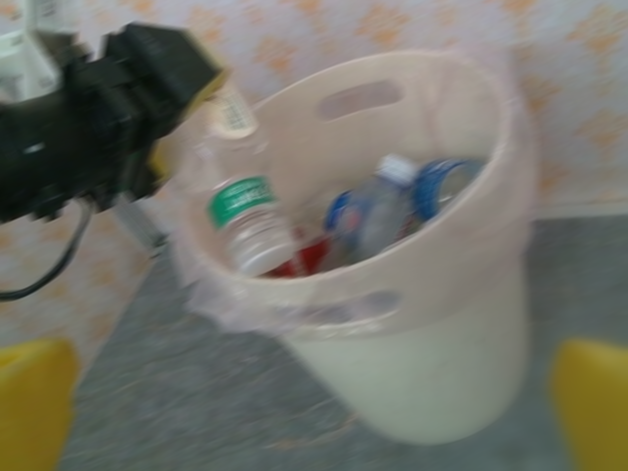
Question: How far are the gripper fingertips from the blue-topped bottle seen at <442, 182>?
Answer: approx. 31.0 cm

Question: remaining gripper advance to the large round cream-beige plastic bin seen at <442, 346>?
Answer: approx. 18.2 cm

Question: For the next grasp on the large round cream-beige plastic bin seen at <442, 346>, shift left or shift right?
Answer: right

